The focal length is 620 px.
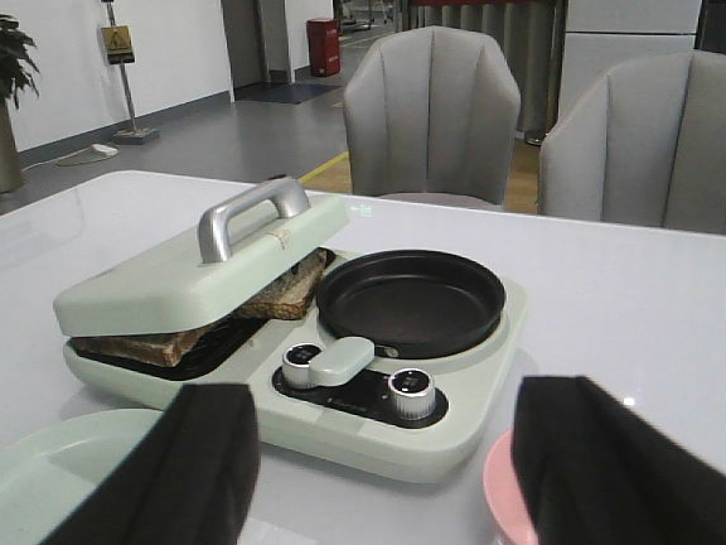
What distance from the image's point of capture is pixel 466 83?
171.4 cm

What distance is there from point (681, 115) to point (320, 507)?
43.55 inches

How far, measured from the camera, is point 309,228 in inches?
22.01

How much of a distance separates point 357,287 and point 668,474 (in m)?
0.515

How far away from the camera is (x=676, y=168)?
1.211 m

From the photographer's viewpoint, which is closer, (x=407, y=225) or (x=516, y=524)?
(x=516, y=524)

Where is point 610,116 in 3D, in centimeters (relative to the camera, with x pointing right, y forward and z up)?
(49.1, 122.4, 30.9)

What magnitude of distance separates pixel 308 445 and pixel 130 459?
36.9 cm

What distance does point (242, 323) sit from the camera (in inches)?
21.27

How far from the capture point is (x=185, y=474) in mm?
80

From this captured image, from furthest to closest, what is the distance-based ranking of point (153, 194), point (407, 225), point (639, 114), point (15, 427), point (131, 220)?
point (639, 114)
point (153, 194)
point (131, 220)
point (407, 225)
point (15, 427)

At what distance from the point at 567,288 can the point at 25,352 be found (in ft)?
1.876

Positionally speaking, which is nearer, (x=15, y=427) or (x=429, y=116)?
(x=15, y=427)

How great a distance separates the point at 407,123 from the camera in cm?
178.9

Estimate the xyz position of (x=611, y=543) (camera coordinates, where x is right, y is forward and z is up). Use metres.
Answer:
(0.029, 0.074, -0.032)

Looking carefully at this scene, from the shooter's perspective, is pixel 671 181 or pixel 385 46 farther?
pixel 385 46

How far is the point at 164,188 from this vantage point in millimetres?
1062

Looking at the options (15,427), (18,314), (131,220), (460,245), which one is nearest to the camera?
(15,427)

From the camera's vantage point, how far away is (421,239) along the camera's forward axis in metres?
0.832

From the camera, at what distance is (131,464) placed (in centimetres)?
8.1

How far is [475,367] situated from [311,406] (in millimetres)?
127

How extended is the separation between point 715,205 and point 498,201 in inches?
25.36

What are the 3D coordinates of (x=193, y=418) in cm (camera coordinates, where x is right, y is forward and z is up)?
(-2.5, 9.3, -2.1)
